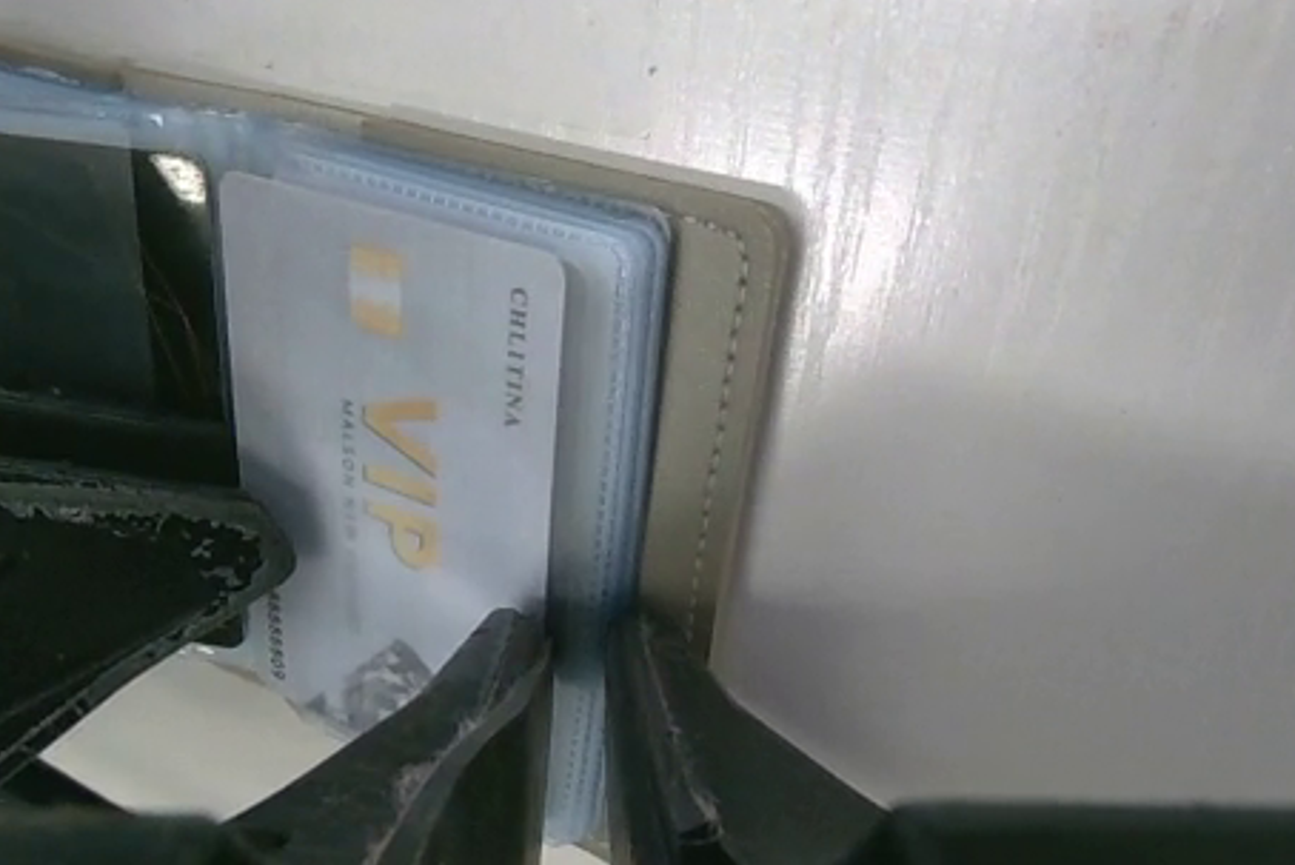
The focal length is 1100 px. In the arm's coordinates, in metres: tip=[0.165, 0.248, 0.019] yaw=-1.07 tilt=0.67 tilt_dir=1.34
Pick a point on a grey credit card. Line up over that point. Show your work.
Grey credit card: pixel (395, 341)
Where the gripper would land: (593, 642)
Offset right in the image ≈ -0.026 m
Offset up in the image ≈ 0.040 m
Image right, in the arm's axes = (cos(yaw), sin(yaw)) = (cos(-1.07), sin(-1.07)) = (0.480, -0.877)
Image up, in the arm's axes = (-sin(yaw), cos(yaw)) = (0.877, 0.480)
Move = offset right * image right + offset up * image up = -0.026 * (0.480, -0.877) + 0.040 * (0.877, 0.480) = (0.023, 0.042) m
Goal = tip + move = (0.165, 0.248) + (0.023, 0.042) = (0.188, 0.290) m
Distance to move = sqrt(0.023^2 + 0.042^2) = 0.048 m
Already lined up (within 0.02 m)? 0.048 >= 0.02, so no
